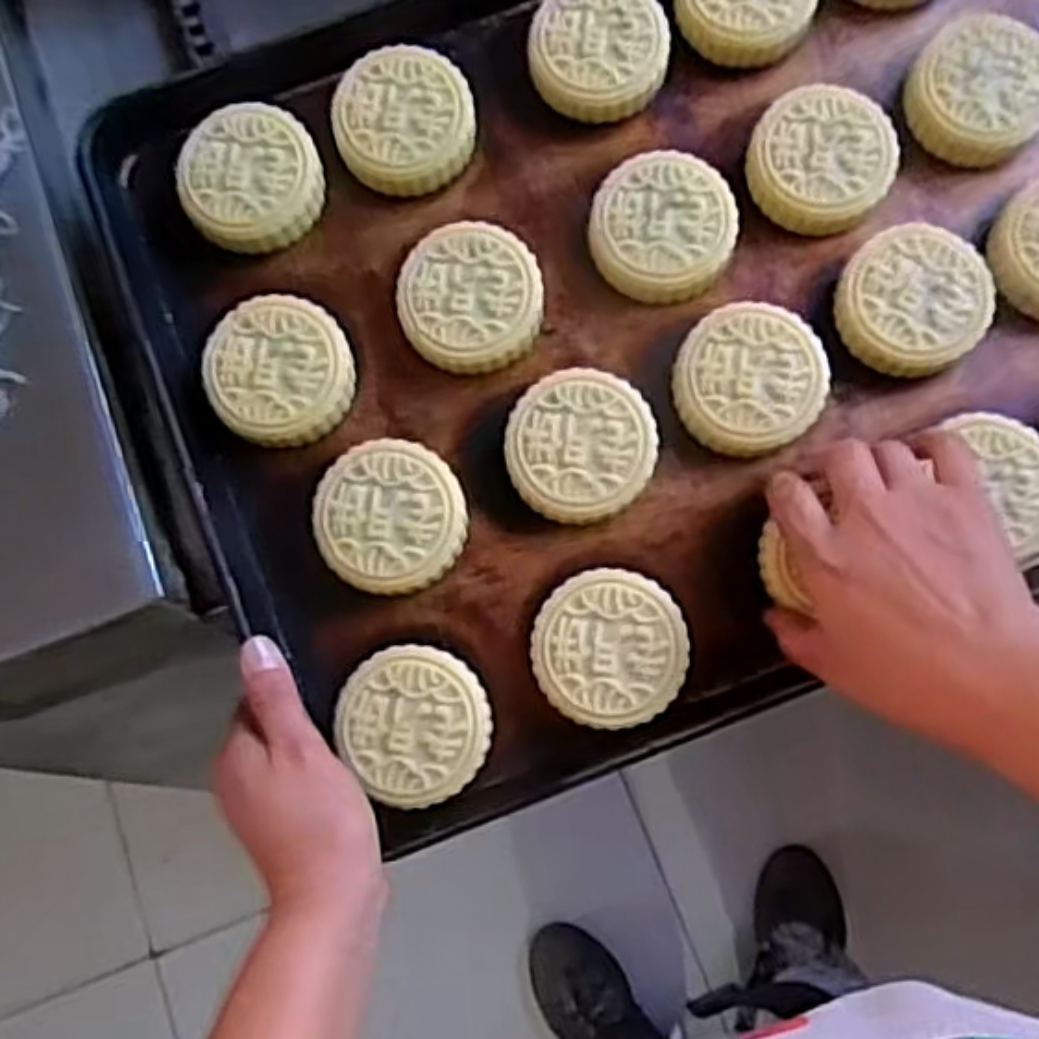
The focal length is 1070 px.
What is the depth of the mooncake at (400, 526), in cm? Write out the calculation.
Edges: (311, 517), (469, 518)
Physical span ~ 7.5 cm
Apparent span = sqrt((469 - 311)**2 + (518 - 517)**2) = 158 px
Distance = focal length * physical span / apparent span = 1070 * 7.5 / 158 = 50.8 cm
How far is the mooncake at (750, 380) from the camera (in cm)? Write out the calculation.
Edges: (670, 381), (830, 381)
Physical span ~ 7.7 cm
Apparent span = 830 - 670 = 160 px
Distance = focal length * physical span / apparent span = 1070 * 7.7 / 160 = 51.5 cm
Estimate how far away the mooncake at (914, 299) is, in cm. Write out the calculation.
Edges: (833, 299), (996, 299)
Physical span ~ 7.9 cm
Apparent span = 996 - 833 = 163 px
Distance = focal length * physical span / apparent span = 1070 * 7.9 / 163 = 51.9 cm
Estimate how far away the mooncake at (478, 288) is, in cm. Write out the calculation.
Edges: (469, 220), (469, 375)
Physical span ~ 7.6 cm
Apparent span = 375 - 220 = 155 px
Distance = focal length * physical span / apparent span = 1070 * 7.6 / 155 = 52.5 cm
